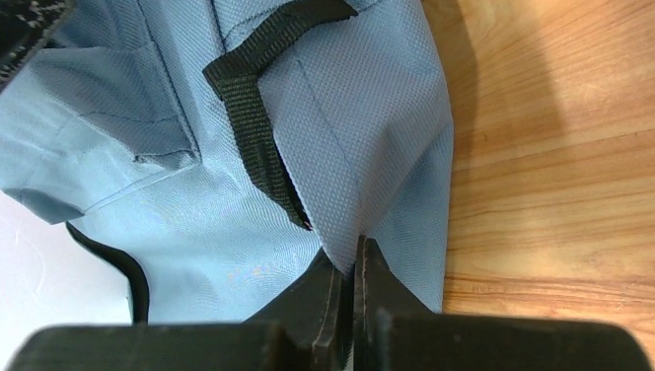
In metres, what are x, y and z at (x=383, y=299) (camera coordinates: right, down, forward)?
(0.012, 0.024, 0.089)

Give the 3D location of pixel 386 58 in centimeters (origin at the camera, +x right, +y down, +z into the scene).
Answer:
(1.7, -3.7, 12.3)

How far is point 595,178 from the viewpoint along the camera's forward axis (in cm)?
13.0

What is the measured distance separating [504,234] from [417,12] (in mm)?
89

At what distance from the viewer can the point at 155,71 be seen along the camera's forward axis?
144 mm

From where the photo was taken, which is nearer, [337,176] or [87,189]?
[337,176]

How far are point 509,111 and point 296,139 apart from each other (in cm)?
8.1

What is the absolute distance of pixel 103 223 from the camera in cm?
24.4

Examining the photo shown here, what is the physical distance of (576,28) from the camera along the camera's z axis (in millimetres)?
123

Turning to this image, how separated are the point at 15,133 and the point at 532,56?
0.20 metres

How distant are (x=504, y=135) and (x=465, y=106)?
0.02 metres

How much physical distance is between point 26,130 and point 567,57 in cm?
20.6

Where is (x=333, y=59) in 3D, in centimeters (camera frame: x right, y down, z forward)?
(0.2, -3.4, 11.8)

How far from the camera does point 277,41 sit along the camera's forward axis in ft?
0.37

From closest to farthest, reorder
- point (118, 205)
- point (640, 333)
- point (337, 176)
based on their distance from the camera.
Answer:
point (337, 176) → point (640, 333) → point (118, 205)

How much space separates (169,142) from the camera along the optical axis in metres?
0.15

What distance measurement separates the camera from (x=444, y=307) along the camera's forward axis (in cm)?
19.6

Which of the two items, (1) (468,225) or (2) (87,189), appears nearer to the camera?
(1) (468,225)

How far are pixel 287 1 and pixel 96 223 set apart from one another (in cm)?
19.7

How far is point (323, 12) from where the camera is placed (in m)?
0.12

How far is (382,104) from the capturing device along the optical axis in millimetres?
118

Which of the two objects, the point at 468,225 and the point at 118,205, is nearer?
the point at 468,225

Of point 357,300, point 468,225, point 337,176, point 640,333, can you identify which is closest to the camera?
point 357,300
